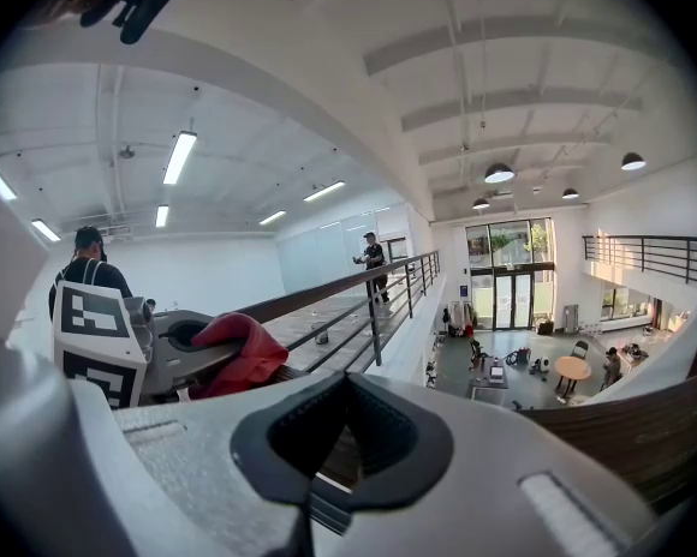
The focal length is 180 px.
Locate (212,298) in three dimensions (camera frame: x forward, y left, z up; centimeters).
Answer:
(503.3, 440.1, -60.9)

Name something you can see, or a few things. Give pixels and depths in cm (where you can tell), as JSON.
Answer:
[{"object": "person", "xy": [371, 262]}, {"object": "handrail", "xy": [636, 425]}, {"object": "cloth", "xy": [260, 353], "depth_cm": 19.3}]

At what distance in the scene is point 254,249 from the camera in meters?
6.311

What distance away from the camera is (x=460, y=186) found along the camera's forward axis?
5.698 metres

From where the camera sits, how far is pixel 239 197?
15.740 ft

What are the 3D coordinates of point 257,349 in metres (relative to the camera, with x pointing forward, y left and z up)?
(0.190, 0.106, -0.083)

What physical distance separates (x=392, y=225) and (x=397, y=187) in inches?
111.64

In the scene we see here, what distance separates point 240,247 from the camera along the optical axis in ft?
19.351

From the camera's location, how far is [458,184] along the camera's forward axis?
5472 millimetres

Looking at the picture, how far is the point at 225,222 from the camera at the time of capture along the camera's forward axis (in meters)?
5.184

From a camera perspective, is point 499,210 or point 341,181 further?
point 499,210

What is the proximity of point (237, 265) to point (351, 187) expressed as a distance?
460.4cm

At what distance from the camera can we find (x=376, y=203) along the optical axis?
479.9 centimetres

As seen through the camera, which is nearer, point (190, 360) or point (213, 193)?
point (190, 360)

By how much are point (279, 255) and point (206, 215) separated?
294.1cm

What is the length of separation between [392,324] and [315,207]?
4.856m

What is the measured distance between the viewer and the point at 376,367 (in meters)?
1.524
